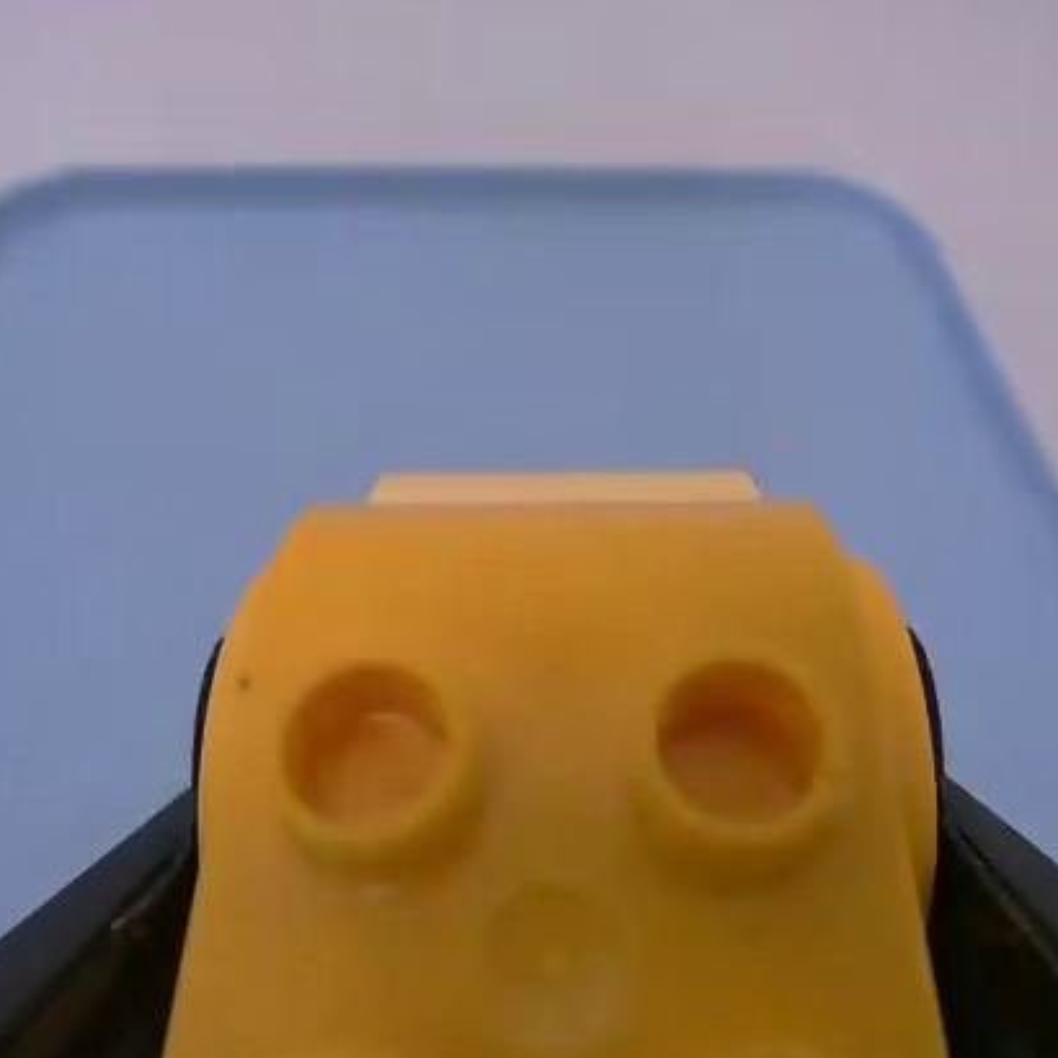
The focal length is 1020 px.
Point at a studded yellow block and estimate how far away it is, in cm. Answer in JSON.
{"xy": [568, 780], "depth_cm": 6.3}
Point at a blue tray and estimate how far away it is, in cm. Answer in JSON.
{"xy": [184, 354], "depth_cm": 25.1}
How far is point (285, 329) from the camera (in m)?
0.261
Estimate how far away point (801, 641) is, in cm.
6.9
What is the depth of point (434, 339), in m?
0.267
